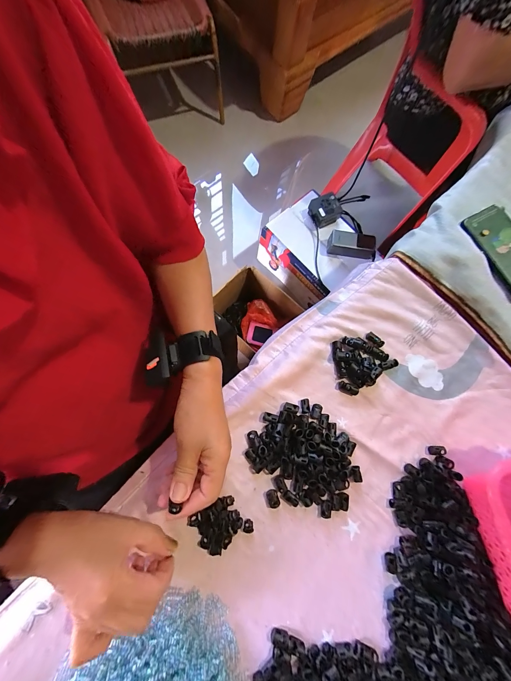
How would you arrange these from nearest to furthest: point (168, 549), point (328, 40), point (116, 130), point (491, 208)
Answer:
point (116, 130) < point (168, 549) < point (491, 208) < point (328, 40)

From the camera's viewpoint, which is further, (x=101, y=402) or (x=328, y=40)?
(x=328, y=40)

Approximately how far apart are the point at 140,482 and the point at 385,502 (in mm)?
326

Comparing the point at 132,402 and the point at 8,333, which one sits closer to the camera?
the point at 8,333

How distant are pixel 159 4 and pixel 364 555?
1.416 m

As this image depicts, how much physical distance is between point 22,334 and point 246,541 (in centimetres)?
33.2

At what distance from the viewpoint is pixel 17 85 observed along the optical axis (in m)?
0.124

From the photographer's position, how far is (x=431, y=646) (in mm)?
300

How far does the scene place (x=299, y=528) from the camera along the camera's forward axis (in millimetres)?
329

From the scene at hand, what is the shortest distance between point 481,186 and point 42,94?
0.617 m

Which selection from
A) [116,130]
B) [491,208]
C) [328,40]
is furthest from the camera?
[328,40]

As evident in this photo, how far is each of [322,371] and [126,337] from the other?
0.270m

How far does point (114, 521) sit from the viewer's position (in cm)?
26.6

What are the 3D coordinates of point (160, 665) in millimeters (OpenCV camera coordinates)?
(-102, 347, 274)

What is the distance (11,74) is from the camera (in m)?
0.121

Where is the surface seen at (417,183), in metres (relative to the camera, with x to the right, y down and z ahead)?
(0.437, -0.424, 0.693)

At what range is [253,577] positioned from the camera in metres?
0.315

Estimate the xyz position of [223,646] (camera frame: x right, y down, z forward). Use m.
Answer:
(-0.037, 0.350, 0.293)

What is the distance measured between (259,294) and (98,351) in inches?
22.46

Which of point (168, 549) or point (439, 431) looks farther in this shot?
point (439, 431)

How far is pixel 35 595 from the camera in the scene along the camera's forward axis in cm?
30.3

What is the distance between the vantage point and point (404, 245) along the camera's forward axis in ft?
1.410

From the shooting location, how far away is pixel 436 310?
40.4 centimetres
